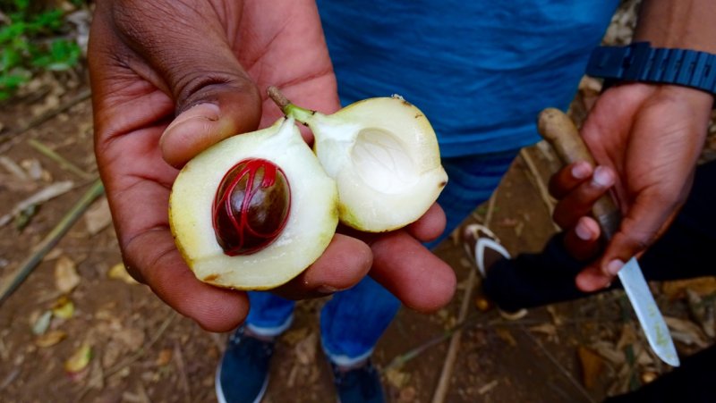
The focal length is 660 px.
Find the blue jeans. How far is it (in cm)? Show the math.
Location: (370, 297)
Opposite edges: (262, 334), (517, 149)
Size in the image = sqrt((517 - 262)^2 + (334 - 149)^2) = 315 px
Actual size ≈ 30.4 cm
Depth = focal length * actual size / size in the image = 660 * 30.4 / 315 = 63.7 cm
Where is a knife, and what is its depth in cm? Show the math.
Location: (610, 226)
Opposite edges: (549, 108), (675, 365)
Size in the image = sqrt((675 - 549)^2 + (365 - 108)^2) = 286 px
Actual size ≈ 22.1 cm
Depth = focal length * actual size / size in the image = 660 * 22.1 / 286 = 51.0 cm
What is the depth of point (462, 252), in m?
0.903
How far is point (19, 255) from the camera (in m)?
0.806
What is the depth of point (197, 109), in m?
0.378
